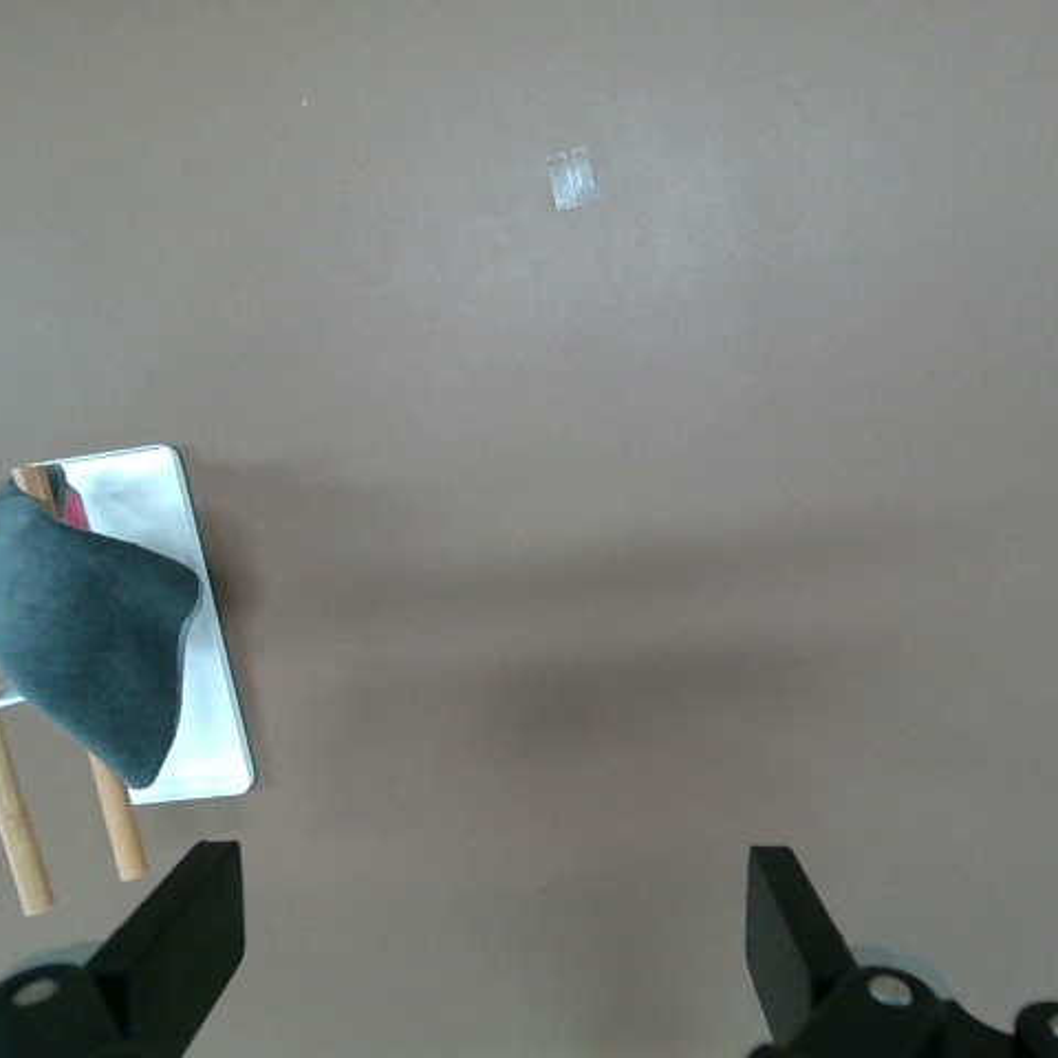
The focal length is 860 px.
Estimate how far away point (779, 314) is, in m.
0.496
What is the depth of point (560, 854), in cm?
57.6
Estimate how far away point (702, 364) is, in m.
0.505
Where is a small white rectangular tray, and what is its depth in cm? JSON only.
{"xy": [133, 490], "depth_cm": 54.7}
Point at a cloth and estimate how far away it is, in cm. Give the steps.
Location: (84, 616)
Endpoints: (38, 708), (117, 541)
Apparent span = √((117 - 38)² + (708 - 541)²) = 185 px
Physical span ≈ 9.1 cm
Distance from the camera = focal length × physical span / apparent span = 860 × 9.1 / 185 = 42.3 cm
